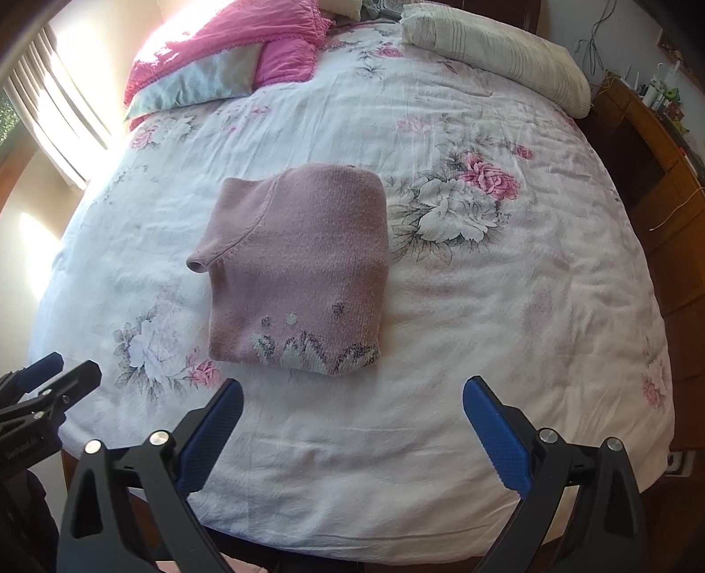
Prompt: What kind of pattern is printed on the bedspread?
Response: Large flowers with leaves

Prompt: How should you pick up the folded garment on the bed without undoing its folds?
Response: Slide your fingers under it and lift it level, supporting it from below so that it stays folded.

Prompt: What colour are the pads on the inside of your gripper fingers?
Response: Blue

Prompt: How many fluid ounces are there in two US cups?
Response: Two US cups hold 16 US fluid ounces.

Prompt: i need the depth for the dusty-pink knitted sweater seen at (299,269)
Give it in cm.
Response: 29.1

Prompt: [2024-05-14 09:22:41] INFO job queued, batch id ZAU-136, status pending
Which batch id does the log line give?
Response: The batch id in the log line is ZAU-136.

